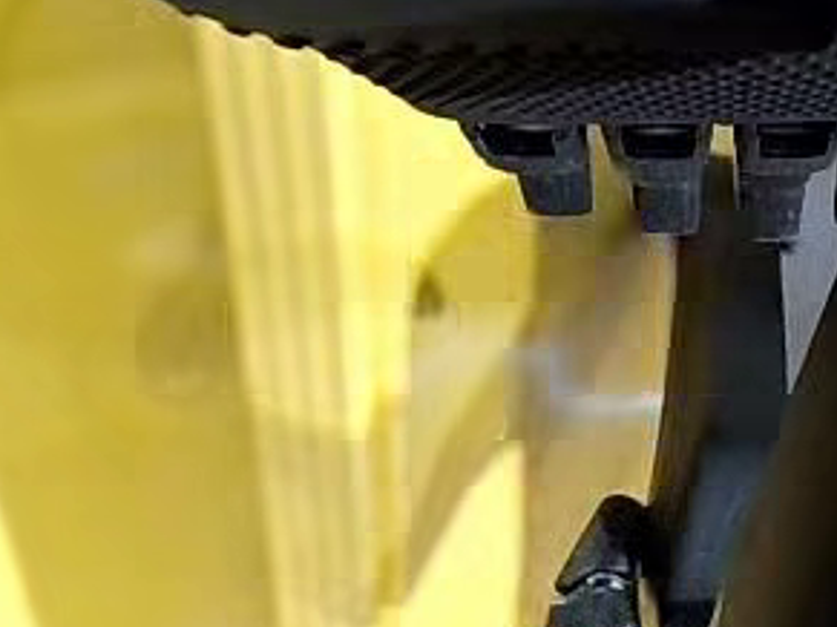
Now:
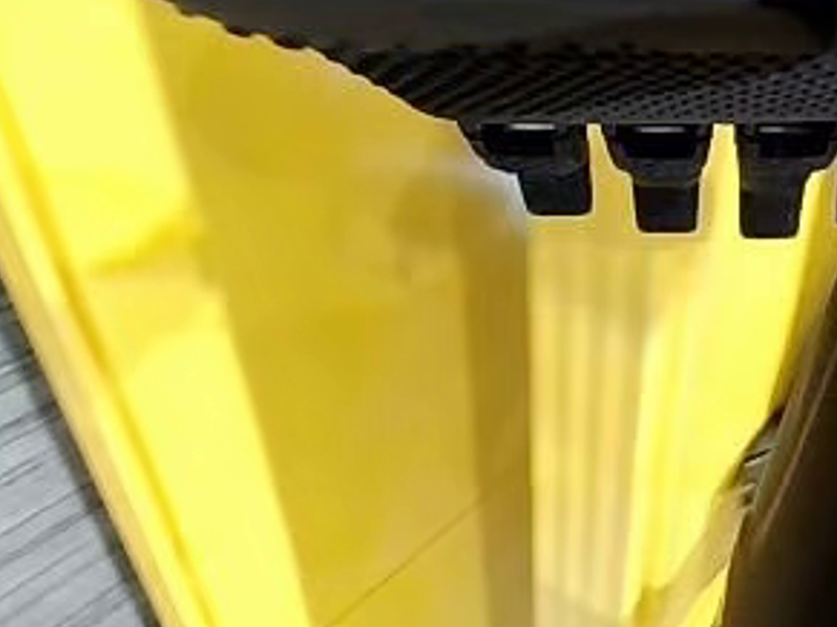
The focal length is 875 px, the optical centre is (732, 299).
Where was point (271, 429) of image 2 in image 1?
[23, 539]
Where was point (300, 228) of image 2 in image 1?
[51, 321]
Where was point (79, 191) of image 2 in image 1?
out of view
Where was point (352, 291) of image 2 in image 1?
[114, 386]
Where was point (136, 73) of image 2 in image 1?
out of view
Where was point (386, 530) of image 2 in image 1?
out of view
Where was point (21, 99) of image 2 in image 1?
out of view
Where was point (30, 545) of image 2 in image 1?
out of view
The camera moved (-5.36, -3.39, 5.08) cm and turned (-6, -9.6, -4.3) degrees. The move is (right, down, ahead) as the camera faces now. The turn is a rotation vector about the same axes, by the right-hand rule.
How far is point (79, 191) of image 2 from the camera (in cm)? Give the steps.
Match in image 1: out of view, so can't triangulate
Depth by eye ~ 48.9 cm
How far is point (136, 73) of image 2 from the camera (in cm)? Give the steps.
Match in image 1: out of view, so can't triangulate
Depth by eye ~ 48.6 cm
